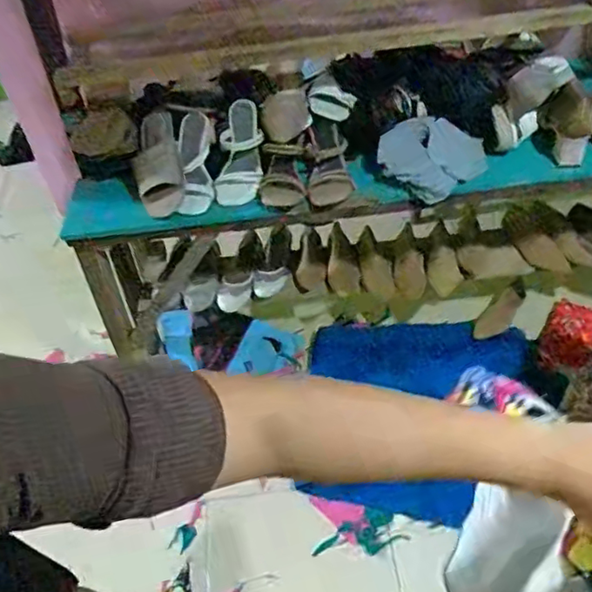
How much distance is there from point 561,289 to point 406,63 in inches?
32.54

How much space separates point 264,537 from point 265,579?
0.278 ft

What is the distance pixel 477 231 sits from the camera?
5.101 ft

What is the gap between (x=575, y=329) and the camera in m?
1.60

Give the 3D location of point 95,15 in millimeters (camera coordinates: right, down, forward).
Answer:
(-413, -577, 1231)

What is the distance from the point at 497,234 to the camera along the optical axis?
5.024 feet

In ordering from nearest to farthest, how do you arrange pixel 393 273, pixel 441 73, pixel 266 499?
1. pixel 441 73
2. pixel 266 499
3. pixel 393 273

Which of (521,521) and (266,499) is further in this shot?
(266,499)

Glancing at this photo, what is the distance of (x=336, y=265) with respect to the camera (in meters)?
1.59

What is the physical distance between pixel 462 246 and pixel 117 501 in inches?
54.08

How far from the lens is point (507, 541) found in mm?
628

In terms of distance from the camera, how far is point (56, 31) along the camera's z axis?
114.2cm

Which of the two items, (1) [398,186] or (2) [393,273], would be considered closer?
(1) [398,186]

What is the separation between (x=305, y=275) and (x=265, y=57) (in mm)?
578

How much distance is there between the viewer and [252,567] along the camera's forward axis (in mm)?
1282

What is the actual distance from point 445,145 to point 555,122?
0.656 ft

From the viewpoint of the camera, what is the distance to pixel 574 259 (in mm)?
1462

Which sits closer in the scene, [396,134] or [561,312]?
[396,134]

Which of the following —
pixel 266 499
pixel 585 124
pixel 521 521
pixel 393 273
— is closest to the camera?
pixel 521 521

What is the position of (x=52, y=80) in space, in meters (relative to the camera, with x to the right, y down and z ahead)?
(-0.455, -0.403, 1.119)

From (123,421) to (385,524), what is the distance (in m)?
1.13

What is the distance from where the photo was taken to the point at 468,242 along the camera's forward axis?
5.124 feet

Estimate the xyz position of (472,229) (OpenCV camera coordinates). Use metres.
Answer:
(0.460, -0.174, 1.562)
